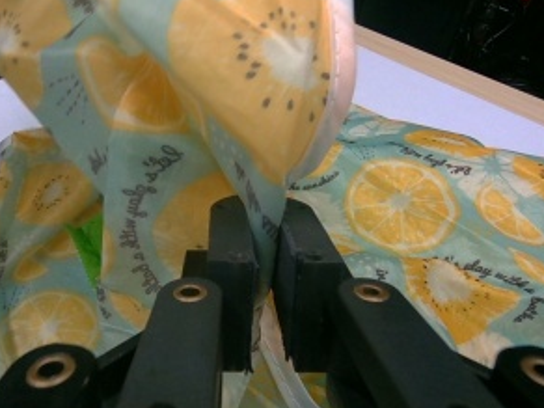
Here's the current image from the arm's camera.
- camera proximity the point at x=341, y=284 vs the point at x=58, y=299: the point at x=341, y=284
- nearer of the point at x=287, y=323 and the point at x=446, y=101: the point at x=287, y=323
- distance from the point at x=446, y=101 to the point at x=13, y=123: 0.382 metres
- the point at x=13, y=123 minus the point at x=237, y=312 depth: 0.239 metres
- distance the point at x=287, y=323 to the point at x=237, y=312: 0.012 metres
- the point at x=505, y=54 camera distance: 1.732 metres
